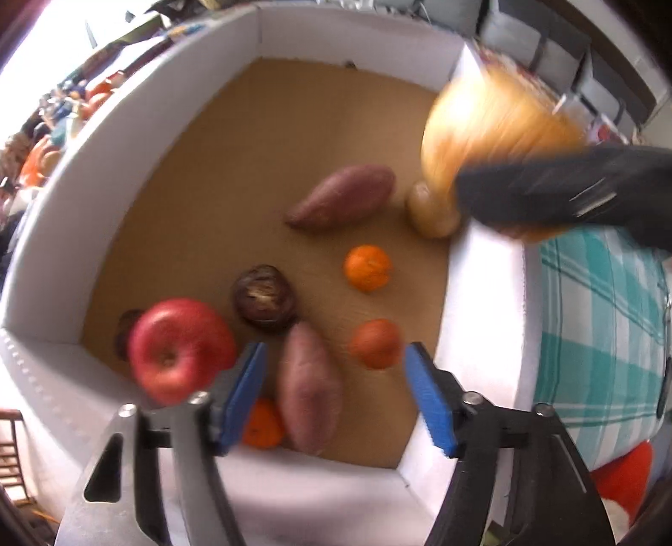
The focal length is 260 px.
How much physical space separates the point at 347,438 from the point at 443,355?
0.086m

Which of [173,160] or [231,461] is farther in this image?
[173,160]

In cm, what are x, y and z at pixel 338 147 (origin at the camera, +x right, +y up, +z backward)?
(0.3, 12.0, -23.1)

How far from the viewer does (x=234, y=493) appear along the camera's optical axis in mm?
82

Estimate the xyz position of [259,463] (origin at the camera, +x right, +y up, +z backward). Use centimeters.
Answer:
(-4.5, -11.0, -11.9)

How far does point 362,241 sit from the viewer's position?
0.200 meters

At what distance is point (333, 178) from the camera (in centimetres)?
17.9

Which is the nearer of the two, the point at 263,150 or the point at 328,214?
the point at 328,214

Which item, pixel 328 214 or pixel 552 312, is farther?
pixel 552 312

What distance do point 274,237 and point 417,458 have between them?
185 millimetres

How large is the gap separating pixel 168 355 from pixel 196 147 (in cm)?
20.7

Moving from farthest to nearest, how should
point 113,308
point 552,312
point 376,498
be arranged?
point 552,312
point 113,308
point 376,498

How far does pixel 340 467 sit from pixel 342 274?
0.137 metres

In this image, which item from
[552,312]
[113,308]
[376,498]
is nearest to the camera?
[376,498]

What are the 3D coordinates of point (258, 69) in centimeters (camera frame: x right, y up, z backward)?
(-10.7, 28.5, -27.4)

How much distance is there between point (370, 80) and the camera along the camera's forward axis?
0.930 ft

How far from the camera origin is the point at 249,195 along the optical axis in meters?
0.203

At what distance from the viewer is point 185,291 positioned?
17.2 cm

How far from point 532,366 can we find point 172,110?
344 millimetres

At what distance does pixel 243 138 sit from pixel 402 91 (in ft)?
0.713

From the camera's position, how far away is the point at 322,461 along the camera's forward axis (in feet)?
0.469

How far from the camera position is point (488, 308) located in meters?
0.123

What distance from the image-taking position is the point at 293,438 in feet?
0.427
